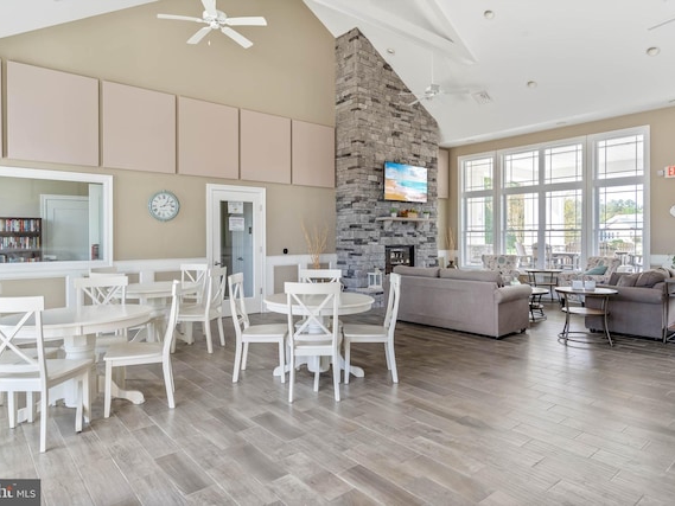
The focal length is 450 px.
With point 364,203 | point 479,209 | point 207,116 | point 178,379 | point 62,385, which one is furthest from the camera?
point 479,209

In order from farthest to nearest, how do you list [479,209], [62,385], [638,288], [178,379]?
[479,209], [638,288], [178,379], [62,385]

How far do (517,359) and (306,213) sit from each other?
15.1 feet

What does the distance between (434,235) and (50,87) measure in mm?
7222

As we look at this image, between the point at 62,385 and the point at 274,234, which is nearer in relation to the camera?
the point at 62,385

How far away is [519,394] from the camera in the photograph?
3.75 metres

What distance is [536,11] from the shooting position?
251 inches

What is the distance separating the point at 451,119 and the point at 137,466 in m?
8.84

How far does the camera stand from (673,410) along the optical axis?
11.0 ft

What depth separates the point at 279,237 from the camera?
783cm

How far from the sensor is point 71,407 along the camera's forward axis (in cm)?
334

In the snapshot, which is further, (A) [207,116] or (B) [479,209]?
(B) [479,209]

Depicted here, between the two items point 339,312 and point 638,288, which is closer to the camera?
point 339,312

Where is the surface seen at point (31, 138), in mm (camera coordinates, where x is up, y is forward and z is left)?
(1399, 5418, 3724)

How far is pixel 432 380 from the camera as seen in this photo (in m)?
4.08

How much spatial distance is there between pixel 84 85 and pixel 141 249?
2.25 metres

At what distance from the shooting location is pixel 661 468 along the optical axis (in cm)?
252

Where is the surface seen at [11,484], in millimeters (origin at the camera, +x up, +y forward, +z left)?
(-1241, 2391, 1751)

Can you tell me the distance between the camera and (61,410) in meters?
3.40

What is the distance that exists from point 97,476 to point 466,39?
769 centimetres

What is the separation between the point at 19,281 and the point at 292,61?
5.43 m

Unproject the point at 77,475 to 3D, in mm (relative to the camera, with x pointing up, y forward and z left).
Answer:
(-1238, 2472, 1443)

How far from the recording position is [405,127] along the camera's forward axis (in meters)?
9.09
